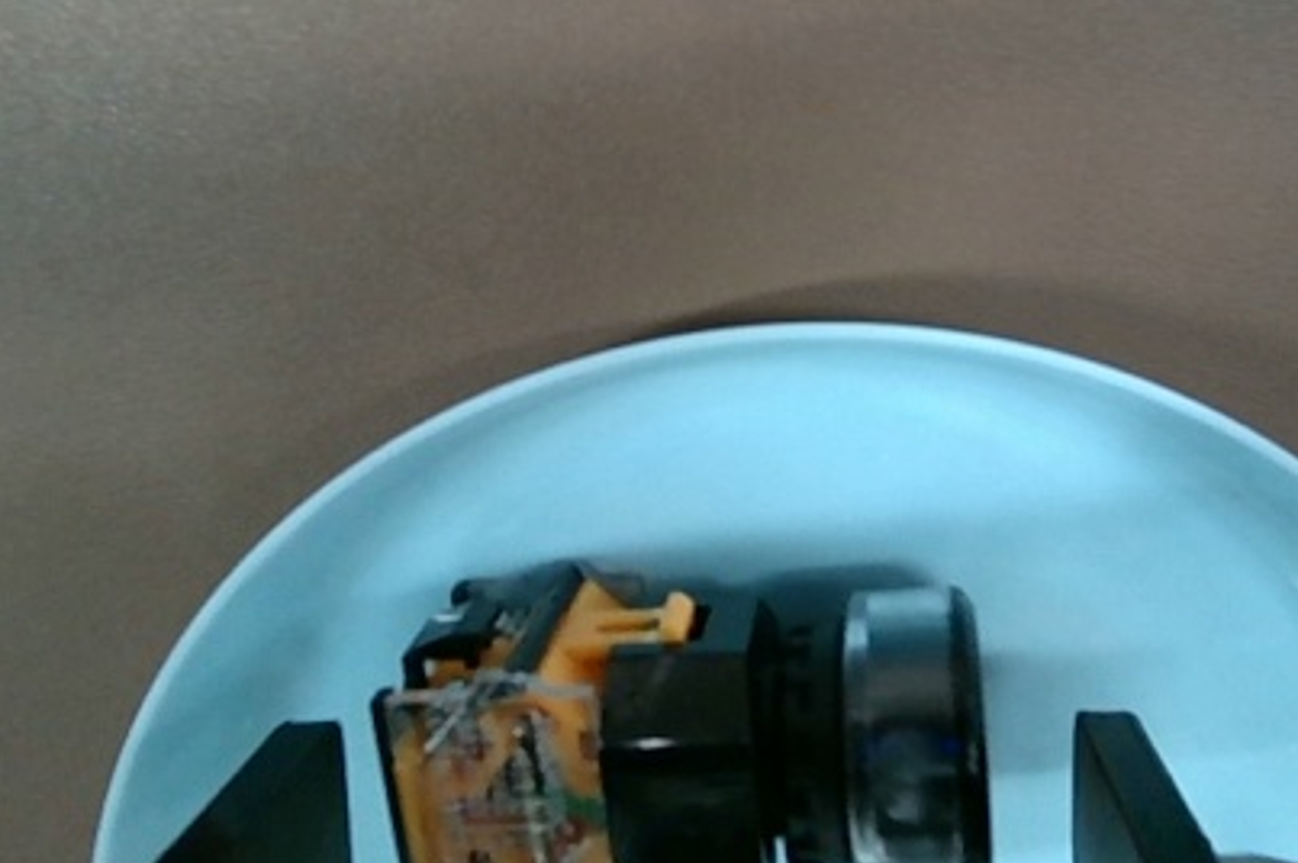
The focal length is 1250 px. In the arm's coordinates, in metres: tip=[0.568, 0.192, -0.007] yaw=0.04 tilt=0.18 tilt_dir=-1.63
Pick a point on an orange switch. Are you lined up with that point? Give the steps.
Orange switch: at (694, 787)
Going straight down, the gripper lands at: (717, 743)
Gap right in the picture: about 0.001 m
Gap up in the picture: about 0.015 m, ignoring height (the point only appears below the landing spot because of the viewpoint)
Picture right, in the arm's axes = (cos(yaw), sin(yaw)) = (cos(0.04), sin(0.04)) = (0.999, 0.040)
Picture up, in the arm's axes = (-sin(yaw), cos(yaw)) = (-0.040, 0.999)
Move = gap right * picture right + gap up * picture up = 0.001 * (0.999, 0.040) + 0.015 * (-0.040, 0.999) = (0.000, 0.015) m
Target = tip + move = (0.568, 0.192) + (0.000, 0.015) = (0.568, 0.207) m
Distance to move = sqrt(0.000^2 + 0.015^2) = 0.015 m
Lined up (within 0.02 m)? 0.015 < 0.02, so yes
